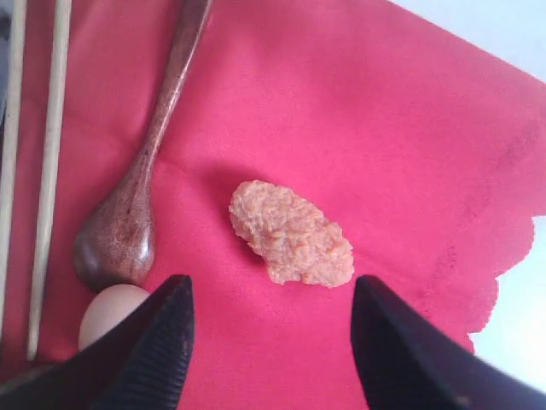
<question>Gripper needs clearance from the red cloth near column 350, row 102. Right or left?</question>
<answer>Left</answer>
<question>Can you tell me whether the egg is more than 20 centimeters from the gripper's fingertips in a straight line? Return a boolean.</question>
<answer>False</answer>
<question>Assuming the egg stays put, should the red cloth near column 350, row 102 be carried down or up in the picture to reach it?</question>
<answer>Down</answer>
